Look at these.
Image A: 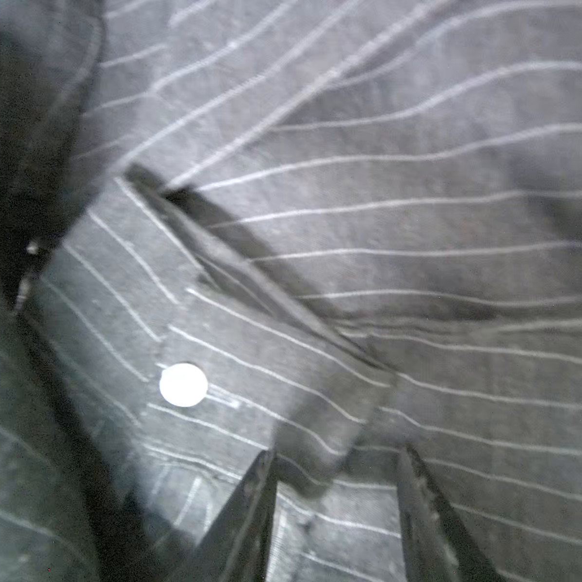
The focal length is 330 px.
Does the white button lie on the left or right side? Left.
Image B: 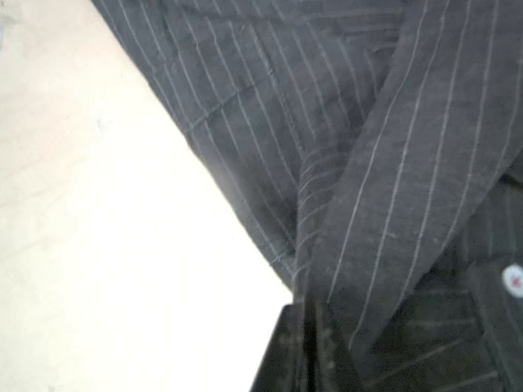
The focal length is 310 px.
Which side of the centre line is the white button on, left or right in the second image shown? Right.
